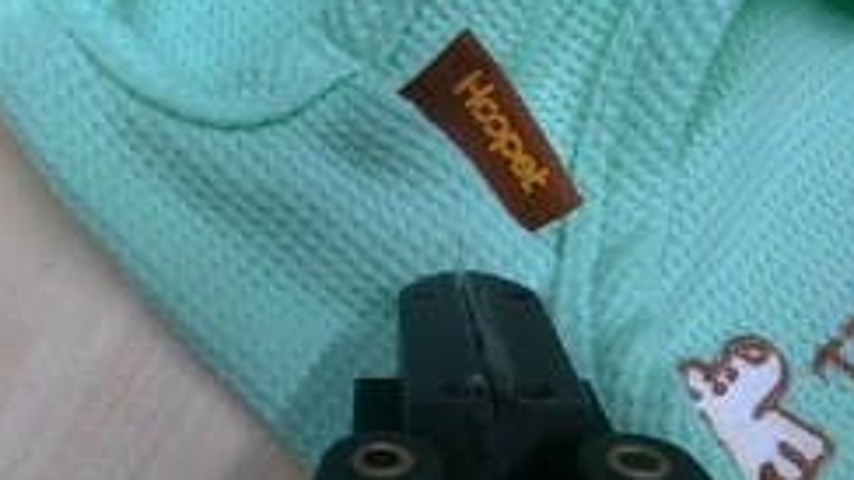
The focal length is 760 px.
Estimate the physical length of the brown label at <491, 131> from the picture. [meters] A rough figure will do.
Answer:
0.03m
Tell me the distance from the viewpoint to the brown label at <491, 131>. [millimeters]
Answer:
100mm
